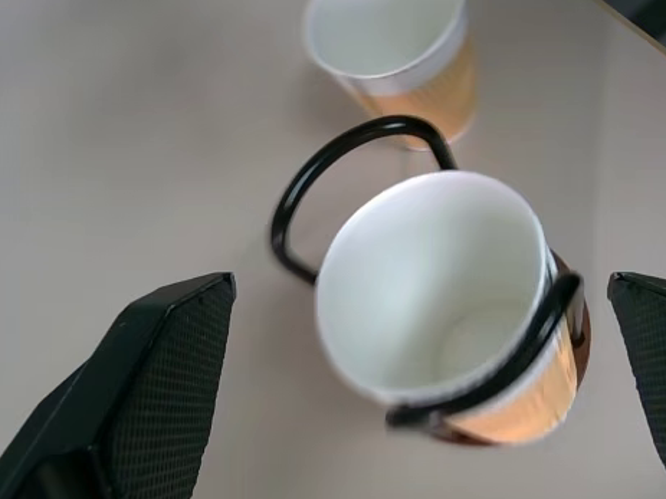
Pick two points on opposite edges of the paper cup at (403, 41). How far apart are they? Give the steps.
Actual size ≈ 6.8 cm
Opposite edges: (310, 53), (468, 34)
Size in the image = √((468 - 310)² + (53 - 34)²) = 159 px
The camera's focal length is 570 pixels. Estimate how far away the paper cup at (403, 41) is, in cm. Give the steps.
Depth = focal length × actual size / size in the image = 570 × 6.8 / 159 = 24.4 cm
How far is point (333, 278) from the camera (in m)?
0.188
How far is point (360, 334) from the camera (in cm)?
19.2
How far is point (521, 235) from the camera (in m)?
0.172
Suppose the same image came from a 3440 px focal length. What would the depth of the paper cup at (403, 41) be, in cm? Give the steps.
Depth = focal length × actual size / size in the image = 3440 × 6.8 / 159 = 147.1 cm
